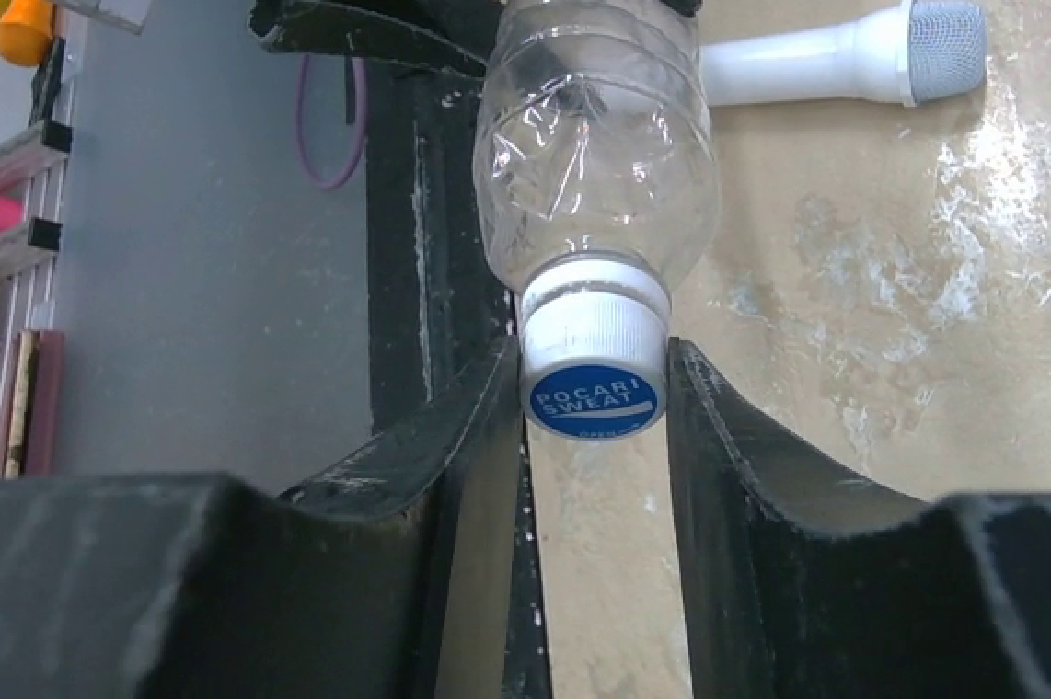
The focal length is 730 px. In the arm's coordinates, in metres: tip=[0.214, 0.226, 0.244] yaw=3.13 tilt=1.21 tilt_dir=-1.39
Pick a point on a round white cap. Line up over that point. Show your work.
Round white cap: pixel (595, 313)
Where the gripper would land: (596, 355)
Error right in the picture ≈ 0.007 m
Error up in the picture ≈ 0.005 m
Picture right, in the arm's axes = (cos(yaw), sin(yaw)) = (cos(3.13), sin(3.13)) = (-1.000, 0.012)
Picture up, in the arm's axes = (-sin(yaw), cos(yaw)) = (-0.012, -1.000)
Move = error right · picture right + error up · picture up = 0.007 · (-1.000, 0.012) + 0.005 · (-0.012, -1.000) = (-0.007, -0.005) m
Goal = tip + move = (0.214, 0.226) + (-0.007, -0.005) = (0.207, 0.221) m
Length of the move = √((-0.007)² + (-0.005)²) = 0.009 m
Lined up already (within 0.02 m)? 0.009 < 0.02, so yes
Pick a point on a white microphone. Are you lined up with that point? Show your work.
White microphone: pixel (913, 54)
Where the gripper would land: (596, 355)
Error right in the picture ≈ 0.065 m
Error up in the picture ≈ 0.157 m
Picture right, in the arm's axes = (cos(yaw), sin(yaw)) = (cos(3.13), sin(3.13)) = (-1.000, 0.012)
Picture up, in the arm's axes = (-sin(yaw), cos(yaw)) = (-0.012, -1.000)
Move = error right · picture right + error up · picture up = 0.065 · (-1.000, 0.012) + 0.157 · (-0.012, -1.000) = (-0.067, -0.156) m
Goal = tip + move = (0.214, 0.226) + (-0.067, -0.156) = (0.147, 0.070) m
Length of the move = √((-0.067)² + (-0.156)²) = 0.170 m
Lined up (within 0.02 m)? 0.170 ≥ 0.02, so no
